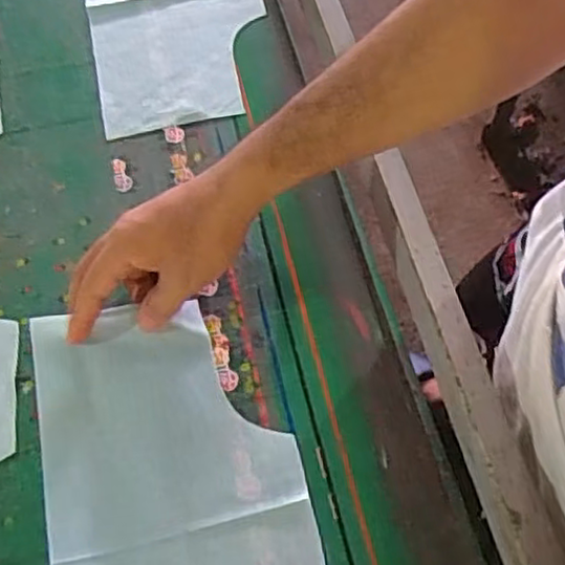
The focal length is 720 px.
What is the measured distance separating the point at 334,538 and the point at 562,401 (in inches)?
6.74

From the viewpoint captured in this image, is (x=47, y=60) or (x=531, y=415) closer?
(x=531, y=415)

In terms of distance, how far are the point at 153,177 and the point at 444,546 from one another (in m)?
0.364

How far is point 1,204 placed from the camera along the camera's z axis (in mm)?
603

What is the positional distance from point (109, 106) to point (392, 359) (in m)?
0.338

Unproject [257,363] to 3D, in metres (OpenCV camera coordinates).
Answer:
(-0.018, 0.058, 0.533)

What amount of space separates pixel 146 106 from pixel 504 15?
355 mm

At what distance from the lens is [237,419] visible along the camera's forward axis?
512 millimetres

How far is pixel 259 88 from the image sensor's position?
645 millimetres

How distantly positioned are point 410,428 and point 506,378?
0.297ft

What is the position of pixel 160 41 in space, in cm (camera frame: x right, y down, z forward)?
(-11.5, -23.0, 67.1)

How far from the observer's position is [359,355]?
0.534 meters

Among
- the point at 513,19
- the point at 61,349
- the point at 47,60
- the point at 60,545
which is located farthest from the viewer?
the point at 47,60

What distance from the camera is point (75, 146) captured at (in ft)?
2.054

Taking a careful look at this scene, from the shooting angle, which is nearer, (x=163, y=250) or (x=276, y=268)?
(x=163, y=250)

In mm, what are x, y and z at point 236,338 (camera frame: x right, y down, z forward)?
(-34, 40, 542)

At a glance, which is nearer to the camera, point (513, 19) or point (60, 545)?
point (513, 19)

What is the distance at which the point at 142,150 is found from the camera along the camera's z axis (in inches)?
24.43

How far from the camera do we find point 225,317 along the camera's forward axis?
0.549 metres

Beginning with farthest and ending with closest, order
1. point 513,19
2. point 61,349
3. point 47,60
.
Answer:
point 47,60 → point 61,349 → point 513,19

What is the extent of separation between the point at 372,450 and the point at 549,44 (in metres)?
0.286

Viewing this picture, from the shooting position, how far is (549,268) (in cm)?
50.1

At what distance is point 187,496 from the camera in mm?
493
